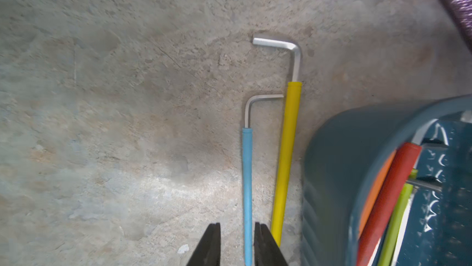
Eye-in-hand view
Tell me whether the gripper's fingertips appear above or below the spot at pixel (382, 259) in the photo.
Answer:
Above.
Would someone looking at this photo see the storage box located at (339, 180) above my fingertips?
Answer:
Yes.
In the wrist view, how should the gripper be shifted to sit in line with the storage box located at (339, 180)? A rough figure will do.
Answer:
50 mm right, 21 mm up.
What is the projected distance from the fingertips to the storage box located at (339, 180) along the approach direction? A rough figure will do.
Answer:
8 mm.
